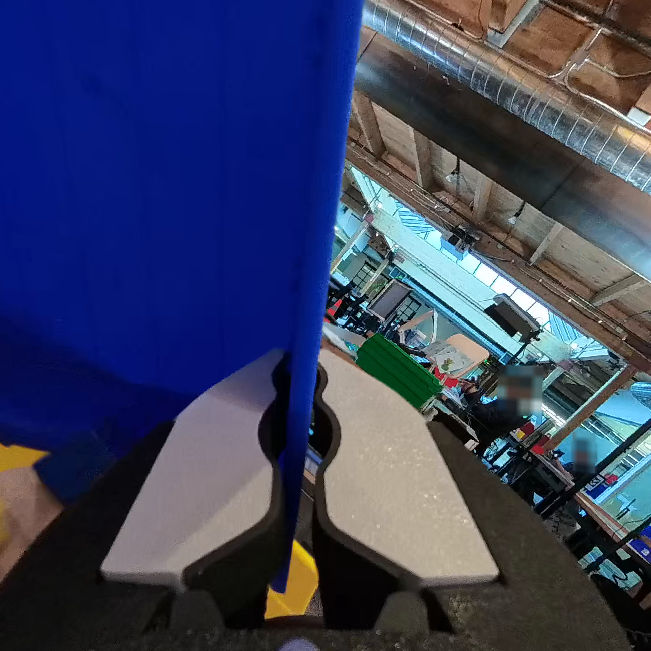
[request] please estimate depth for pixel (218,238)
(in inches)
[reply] 6.6
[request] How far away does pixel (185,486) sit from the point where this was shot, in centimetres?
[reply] 7.2
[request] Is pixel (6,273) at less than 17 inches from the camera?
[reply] yes
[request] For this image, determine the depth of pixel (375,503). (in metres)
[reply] 0.071
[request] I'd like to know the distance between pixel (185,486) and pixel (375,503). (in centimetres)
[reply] 3.6
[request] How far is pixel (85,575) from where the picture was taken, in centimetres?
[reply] 5.5
